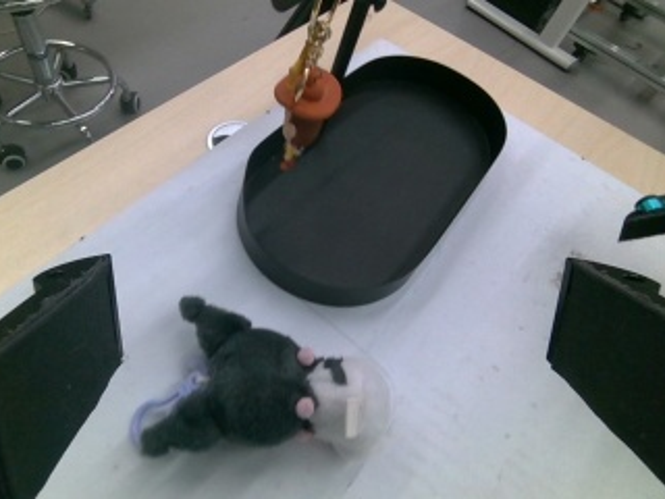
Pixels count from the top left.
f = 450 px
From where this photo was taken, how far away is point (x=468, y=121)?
Depth: 0.469 metres.
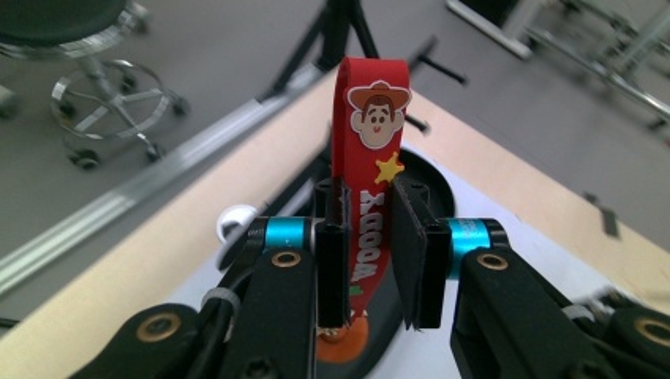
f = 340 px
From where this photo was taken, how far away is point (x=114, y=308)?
Depth: 0.335 metres.
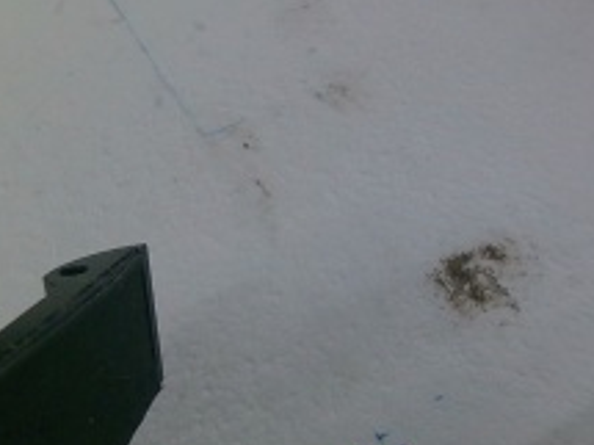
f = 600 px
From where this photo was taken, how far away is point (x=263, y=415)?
Depth: 0.140 metres.
